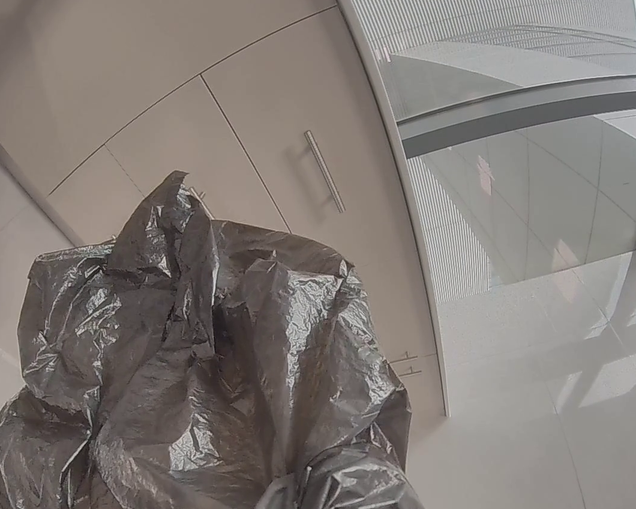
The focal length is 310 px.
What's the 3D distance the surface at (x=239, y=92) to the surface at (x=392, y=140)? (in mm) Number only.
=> 244
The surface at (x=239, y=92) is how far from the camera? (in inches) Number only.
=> 17.9
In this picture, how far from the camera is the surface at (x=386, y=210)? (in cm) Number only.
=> 56.8
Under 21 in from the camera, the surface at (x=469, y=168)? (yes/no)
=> no
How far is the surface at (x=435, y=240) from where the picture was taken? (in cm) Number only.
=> 119.4
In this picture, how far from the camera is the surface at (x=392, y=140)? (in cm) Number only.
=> 49.0
